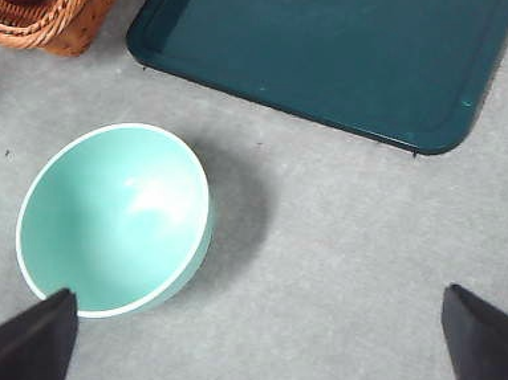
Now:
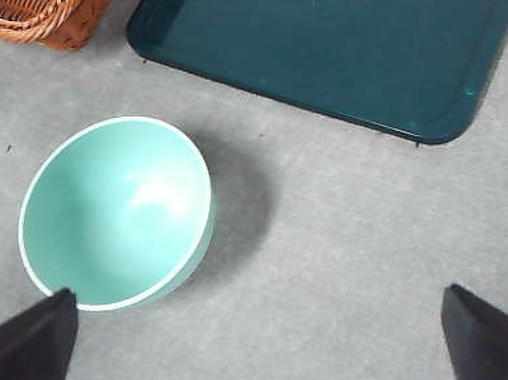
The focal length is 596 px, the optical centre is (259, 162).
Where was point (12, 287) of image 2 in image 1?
[9, 293]
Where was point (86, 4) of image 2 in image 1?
[87, 11]
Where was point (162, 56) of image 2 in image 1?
[162, 63]
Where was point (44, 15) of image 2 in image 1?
[45, 21]
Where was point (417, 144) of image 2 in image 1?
[414, 155]
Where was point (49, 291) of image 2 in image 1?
[46, 296]
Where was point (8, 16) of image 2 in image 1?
[9, 22]
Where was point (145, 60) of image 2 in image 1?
[144, 67]
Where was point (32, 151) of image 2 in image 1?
[30, 156]
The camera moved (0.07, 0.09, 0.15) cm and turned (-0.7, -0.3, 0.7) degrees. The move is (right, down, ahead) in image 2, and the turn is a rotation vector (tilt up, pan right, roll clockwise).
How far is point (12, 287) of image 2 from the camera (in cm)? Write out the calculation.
Match in image 1: (9, 293)
Lens distortion: small
Corrected for the turn = (9, 293) rotated by (0.7, 0.3, -0.7) degrees = (15, 288)
Parallax in x = 15 − 12 = 3 px, too small to triangulate
Estimated depth ≈ 40.6 cm
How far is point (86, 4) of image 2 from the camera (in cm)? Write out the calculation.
Match in image 1: (87, 11)
Lens distortion: small
Corrected for the turn = (87, 11) rotated by (0.7, 0.3, -0.7) degrees = (88, 6)
Parallax in x = 88 − 86 = 2 px, too small to triangulate
Estimated depth ≈ 45.3 cm
